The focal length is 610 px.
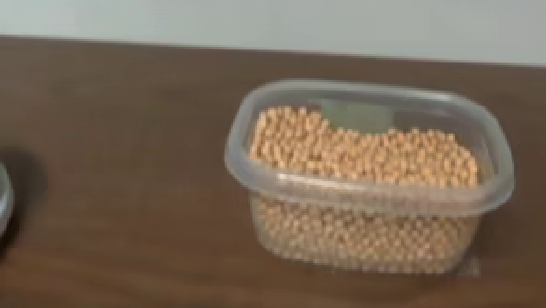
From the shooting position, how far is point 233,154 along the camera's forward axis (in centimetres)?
33.2

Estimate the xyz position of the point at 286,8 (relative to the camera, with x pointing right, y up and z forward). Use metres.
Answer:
(0.013, 0.147, 0.599)

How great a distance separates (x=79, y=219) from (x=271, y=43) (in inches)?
11.92

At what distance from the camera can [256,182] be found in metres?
0.318

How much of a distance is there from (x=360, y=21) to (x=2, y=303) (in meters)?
0.415

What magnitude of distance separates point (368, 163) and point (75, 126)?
0.824 ft

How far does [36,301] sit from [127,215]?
80 mm

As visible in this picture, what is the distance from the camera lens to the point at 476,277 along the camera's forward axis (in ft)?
1.160

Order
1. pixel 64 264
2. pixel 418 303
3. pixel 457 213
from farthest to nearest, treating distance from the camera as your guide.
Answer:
pixel 64 264 → pixel 418 303 → pixel 457 213

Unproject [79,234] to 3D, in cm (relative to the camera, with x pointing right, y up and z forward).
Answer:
(-11.9, -4.9, 38.0)

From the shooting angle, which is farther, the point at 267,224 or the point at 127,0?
the point at 127,0

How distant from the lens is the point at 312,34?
24.12 inches

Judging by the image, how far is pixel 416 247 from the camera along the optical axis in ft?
1.096

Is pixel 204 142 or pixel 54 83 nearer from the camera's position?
pixel 204 142

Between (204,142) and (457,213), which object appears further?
(204,142)

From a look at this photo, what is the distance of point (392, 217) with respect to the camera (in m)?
0.321

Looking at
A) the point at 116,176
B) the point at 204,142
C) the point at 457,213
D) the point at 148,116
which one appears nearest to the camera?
the point at 457,213

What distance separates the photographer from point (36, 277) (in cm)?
34.9

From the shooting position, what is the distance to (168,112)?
1.663ft

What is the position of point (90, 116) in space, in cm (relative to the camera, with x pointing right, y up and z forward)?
(-15.0, 3.1, 49.9)

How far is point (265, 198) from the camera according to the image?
33.0 centimetres

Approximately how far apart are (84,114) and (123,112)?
0.104 feet

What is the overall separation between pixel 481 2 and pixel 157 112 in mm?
331
